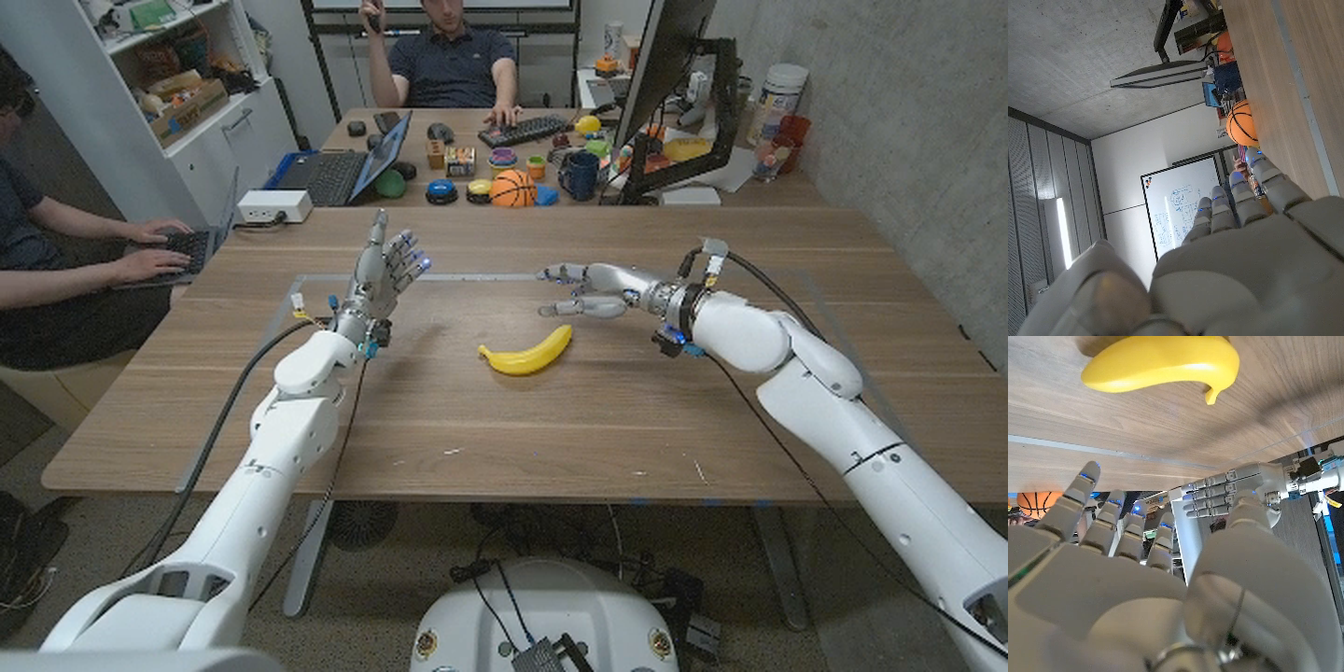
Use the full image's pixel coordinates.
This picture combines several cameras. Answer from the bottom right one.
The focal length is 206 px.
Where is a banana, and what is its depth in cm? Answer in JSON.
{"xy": [1158, 367], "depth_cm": 17.3}
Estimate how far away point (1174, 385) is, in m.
0.245
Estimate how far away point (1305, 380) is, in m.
0.297
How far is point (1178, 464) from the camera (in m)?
0.572
